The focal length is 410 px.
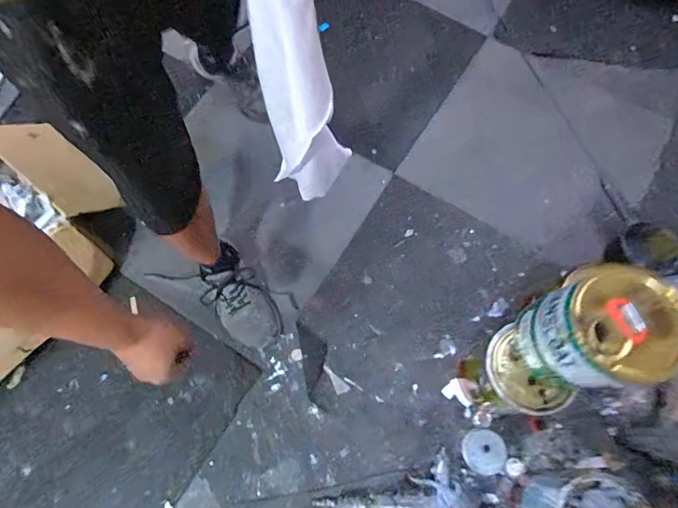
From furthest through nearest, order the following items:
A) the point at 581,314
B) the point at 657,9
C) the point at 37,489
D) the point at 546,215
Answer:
the point at 657,9, the point at 546,215, the point at 37,489, the point at 581,314

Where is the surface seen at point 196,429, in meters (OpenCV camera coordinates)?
(-0.313, 0.387, 0.905)

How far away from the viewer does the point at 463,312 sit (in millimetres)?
1001

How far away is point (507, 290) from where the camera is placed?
1021mm

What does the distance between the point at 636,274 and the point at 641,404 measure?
420 mm

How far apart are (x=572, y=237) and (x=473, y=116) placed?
511 mm

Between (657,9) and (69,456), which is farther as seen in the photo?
(657,9)

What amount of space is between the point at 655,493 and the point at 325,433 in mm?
668

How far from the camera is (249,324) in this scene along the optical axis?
36.97 inches

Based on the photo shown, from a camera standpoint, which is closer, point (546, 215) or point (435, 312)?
point (435, 312)

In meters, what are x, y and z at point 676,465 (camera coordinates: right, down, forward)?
(0.650, 0.406, 0.791)

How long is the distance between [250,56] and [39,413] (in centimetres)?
97.5

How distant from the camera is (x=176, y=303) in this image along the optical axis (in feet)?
3.253

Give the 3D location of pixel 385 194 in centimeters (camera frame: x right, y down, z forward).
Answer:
(12.6, -16.4, 112.5)

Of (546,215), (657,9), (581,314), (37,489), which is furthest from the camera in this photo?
(657,9)

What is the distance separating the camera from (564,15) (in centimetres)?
150.4

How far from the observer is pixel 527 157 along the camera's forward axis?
125.4 centimetres

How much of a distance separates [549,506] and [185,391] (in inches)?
29.70

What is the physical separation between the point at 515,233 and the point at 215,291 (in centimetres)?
80.5

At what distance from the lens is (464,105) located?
4.422ft

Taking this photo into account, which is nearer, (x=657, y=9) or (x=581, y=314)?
(x=581, y=314)

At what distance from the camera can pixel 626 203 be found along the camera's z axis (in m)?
1.061

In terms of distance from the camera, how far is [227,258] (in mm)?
927
